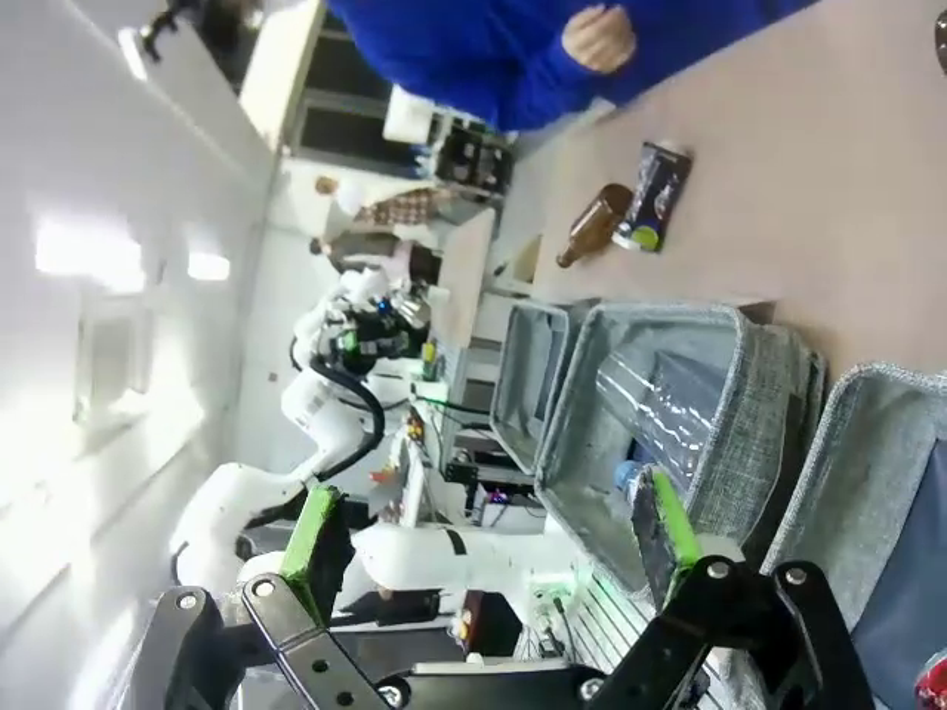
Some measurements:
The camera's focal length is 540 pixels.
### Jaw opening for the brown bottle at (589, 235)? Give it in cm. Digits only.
5.5

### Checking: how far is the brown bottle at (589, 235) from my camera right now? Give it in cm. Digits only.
74.2

